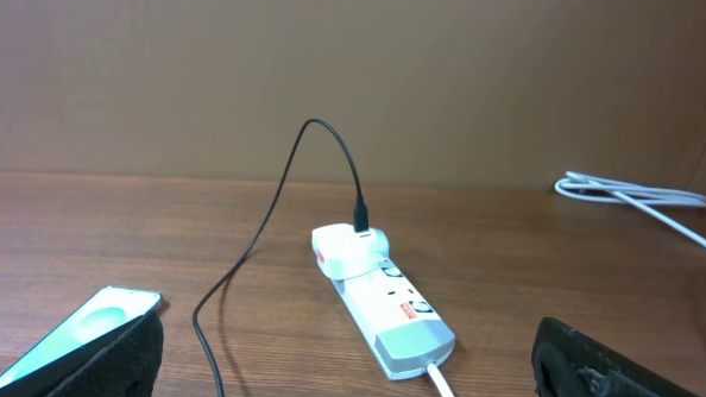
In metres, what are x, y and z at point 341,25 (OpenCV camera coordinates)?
(-0.016, -0.249, 0.550)

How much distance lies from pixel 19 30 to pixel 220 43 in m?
0.31

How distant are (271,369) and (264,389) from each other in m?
0.02

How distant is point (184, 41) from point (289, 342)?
471 mm

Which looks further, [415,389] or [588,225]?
[588,225]

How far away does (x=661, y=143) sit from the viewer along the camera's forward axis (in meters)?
0.61

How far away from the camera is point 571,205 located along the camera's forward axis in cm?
60.5

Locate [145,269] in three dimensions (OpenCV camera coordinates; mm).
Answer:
(-229, 78, 422)

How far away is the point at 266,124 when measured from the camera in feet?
2.03

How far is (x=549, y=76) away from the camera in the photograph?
22.57 inches

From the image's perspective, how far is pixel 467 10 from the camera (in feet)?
1.76

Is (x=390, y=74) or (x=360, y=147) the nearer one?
(x=390, y=74)

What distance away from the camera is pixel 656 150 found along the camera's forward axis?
61.9cm

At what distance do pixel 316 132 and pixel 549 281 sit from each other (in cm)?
39.2

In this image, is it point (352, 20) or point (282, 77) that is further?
point (282, 77)

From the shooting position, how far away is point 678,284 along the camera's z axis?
0.43 m

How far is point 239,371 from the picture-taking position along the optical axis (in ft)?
1.01

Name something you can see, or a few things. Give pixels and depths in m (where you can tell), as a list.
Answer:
- phone (82, 329): 0.334 m
- socket (388, 307): 0.343 m
- cable (272, 209)
